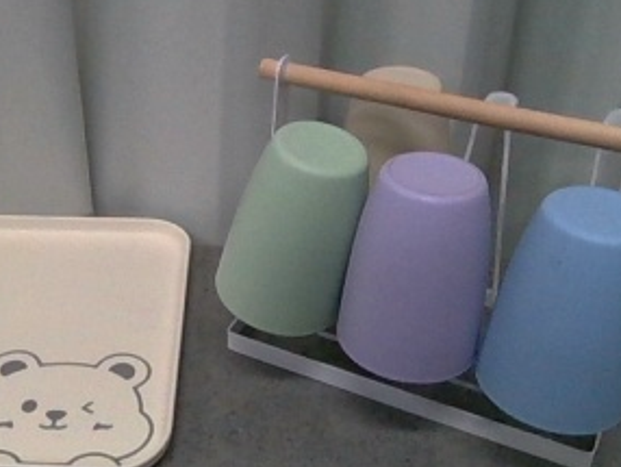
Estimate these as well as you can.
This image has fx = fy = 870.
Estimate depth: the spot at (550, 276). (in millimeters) 425
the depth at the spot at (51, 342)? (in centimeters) 55.9
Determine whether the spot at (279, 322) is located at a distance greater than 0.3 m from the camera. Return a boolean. true
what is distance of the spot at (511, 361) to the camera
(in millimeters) 452
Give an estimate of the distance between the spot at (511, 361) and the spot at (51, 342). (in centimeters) 29.2
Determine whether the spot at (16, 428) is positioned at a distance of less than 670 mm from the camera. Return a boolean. true
